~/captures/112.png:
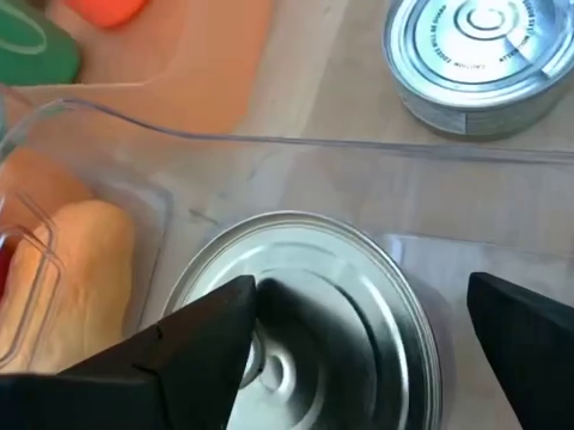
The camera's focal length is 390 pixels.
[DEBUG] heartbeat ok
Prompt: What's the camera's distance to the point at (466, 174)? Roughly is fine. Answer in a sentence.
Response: The camera is separated from the point at (466, 174) by 166 mm.

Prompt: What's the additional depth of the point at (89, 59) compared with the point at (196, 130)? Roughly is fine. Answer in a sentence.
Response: The depth of the point at (89, 59) exceeds that of the point at (196, 130) by 53 mm.

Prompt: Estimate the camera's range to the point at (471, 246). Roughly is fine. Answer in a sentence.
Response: In this image, the depth of the point at (471, 246) is roughly 159 mm.

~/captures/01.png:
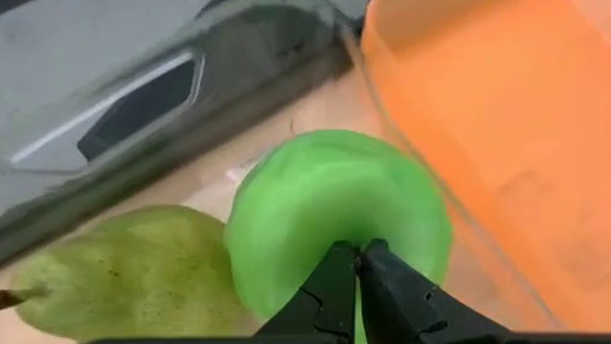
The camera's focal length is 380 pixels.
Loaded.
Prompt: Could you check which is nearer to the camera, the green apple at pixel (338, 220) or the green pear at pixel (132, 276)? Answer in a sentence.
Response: From the camera's viewpoint, the closer of the green apple at pixel (338, 220) and the green pear at pixel (132, 276) is the green apple.

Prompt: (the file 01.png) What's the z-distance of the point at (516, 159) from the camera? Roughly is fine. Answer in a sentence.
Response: The point at (516, 159) lies at roughly 227 mm from the camera.

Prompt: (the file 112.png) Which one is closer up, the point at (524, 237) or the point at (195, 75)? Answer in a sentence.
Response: Of the point at (524, 237) and the point at (195, 75), the one in front from the camera's view is the point at (524, 237).

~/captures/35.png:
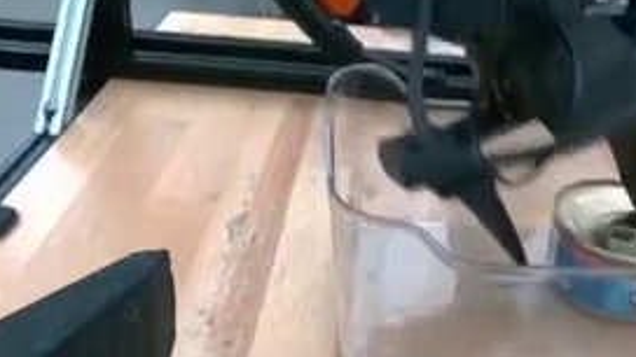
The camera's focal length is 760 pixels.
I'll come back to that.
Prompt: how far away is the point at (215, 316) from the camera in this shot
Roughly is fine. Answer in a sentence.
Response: Along the camera's viewing axis, the point at (215, 316) is 416 mm out.

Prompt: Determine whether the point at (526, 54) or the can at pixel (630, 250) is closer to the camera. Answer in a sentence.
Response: Of the two, the point at (526, 54) and the can at pixel (630, 250), the one nearest the camera is the point at (526, 54).

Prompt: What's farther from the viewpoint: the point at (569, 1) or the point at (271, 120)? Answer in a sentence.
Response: Of the pair the point at (569, 1) and the point at (271, 120), the one farther out is the point at (271, 120).

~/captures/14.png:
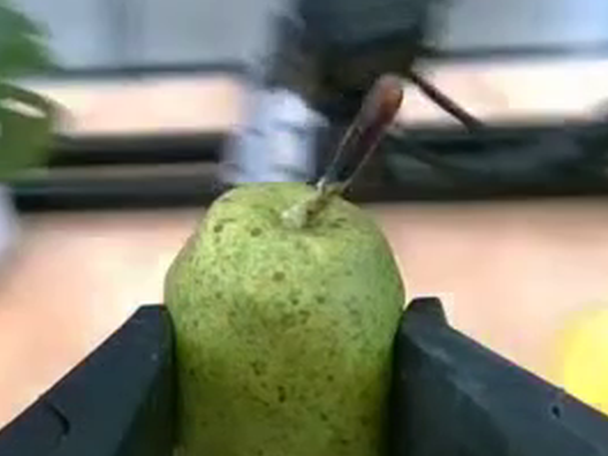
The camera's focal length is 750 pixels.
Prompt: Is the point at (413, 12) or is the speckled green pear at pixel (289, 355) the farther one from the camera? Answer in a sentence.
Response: Between the point at (413, 12) and the speckled green pear at pixel (289, 355), the more distant from the lens is the point at (413, 12).

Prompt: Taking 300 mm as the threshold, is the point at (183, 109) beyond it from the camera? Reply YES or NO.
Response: YES

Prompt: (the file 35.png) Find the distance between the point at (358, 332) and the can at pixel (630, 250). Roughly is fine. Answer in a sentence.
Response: Measured point to point, the point at (358, 332) and the can at pixel (630, 250) are 154 mm apart.

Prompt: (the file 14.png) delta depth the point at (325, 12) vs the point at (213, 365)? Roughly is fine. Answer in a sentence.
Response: The point at (325, 12) is more remote from the camera than the point at (213, 365) by 336 mm.

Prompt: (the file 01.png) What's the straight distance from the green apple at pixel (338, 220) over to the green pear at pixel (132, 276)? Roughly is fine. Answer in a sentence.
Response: The Euclidean distance from the green apple at pixel (338, 220) to the green pear at pixel (132, 276) measures 75 mm.

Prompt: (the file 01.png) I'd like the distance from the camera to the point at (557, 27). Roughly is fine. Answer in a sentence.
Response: The depth at the point at (557, 27) is 251 mm.

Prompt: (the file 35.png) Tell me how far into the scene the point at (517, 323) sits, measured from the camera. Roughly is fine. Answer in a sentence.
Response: The image puts the point at (517, 323) at a depth of 366 mm.

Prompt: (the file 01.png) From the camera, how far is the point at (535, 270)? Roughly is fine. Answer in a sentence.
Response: Measured from the camera, the point at (535, 270) is 208 mm away.

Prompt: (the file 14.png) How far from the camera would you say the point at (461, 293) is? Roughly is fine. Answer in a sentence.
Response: The image puts the point at (461, 293) at a depth of 454 mm.

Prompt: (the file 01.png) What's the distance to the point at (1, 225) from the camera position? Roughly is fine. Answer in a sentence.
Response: The estimated depth of the point at (1, 225) from the camera is 196 mm.

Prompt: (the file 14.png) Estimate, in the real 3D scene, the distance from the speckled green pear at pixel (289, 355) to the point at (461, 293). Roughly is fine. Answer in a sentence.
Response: Measured in 3D, the distance from the speckled green pear at pixel (289, 355) to the point at (461, 293) is 373 mm.

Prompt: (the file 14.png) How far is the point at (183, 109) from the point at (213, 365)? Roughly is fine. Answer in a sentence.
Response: In the real scene, the point at (183, 109) and the point at (213, 365) are separated by 531 mm, point to point.

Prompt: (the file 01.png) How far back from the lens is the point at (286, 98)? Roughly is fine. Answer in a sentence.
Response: Relative to the camera, the point at (286, 98) sits at a depth of 228 mm.

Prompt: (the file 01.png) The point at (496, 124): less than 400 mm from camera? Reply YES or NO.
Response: YES

